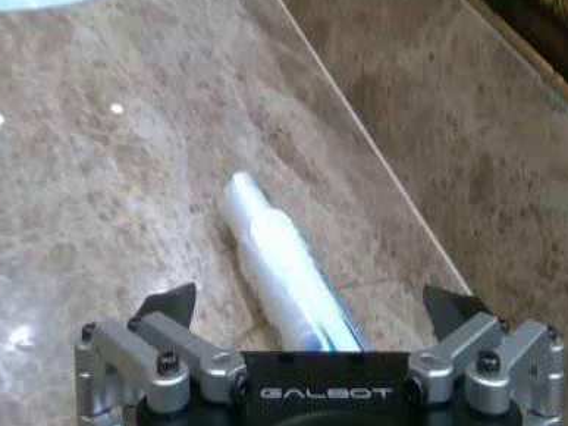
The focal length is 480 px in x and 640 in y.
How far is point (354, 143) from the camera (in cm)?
41.7
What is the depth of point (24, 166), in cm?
29.7
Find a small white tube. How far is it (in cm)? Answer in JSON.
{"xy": [284, 276], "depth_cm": 26.5}
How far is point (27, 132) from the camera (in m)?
0.32
